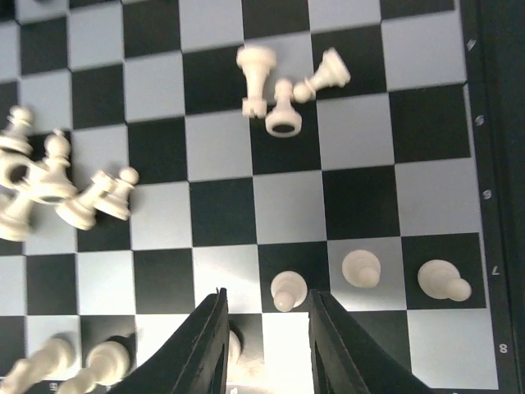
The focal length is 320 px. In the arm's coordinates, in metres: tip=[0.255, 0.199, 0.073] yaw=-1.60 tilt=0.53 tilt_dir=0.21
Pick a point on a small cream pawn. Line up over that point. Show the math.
Small cream pawn: at (289, 287)
Going straight down, the gripper lands at: (280, 284)
Error right in the image ≈ 0.003 m
Error up in the image ≈ -0.002 m
Image right, in the arm's axes = (cos(yaw), sin(yaw)) = (cos(-1.60), sin(-1.60)) = (-0.029, -1.000)
Image up, in the arm's axes = (-sin(yaw), cos(yaw)) = (1.000, -0.029)
Move = error right · image right + error up · image up = 0.003 · (-0.029, -1.000) + (-0.002) · (1.000, -0.029) = (-0.002, -0.003) m
Target = tip + move = (0.255, 0.199) + (-0.002, -0.003) = (0.253, 0.196) m
Distance to move = √((-0.002)² + (-0.003)²) = 0.004 m
Lined up before moving (within 0.02 m)? 0.004 < 0.02, so yes
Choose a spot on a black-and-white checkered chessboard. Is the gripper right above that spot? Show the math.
Black-and-white checkered chessboard: at (238, 205)
Going straight down, the gripper lands at: (280, 284)
Error right in the image ≈ -0.021 m
Error up in the image ≈ 0.032 m
Image right, in the arm's axes = (cos(yaw), sin(yaw)) = (cos(-1.60), sin(-1.60)) = (-0.029, -1.000)
Image up, in the arm's axes = (-sin(yaw), cos(yaw)) = (1.000, -0.029)
Move = error right · image right + error up · image up = -0.021 · (-0.029, -1.000) + 0.032 · (1.000, -0.029) = (0.033, 0.020) m
Target = tip + move = (0.255, 0.199) + (0.033, 0.020) = (0.288, 0.219) m
Distance to move = √(0.033² + 0.020²) = 0.039 m
Lined up (within 0.02 m)? 0.039 ≥ 0.02, so no
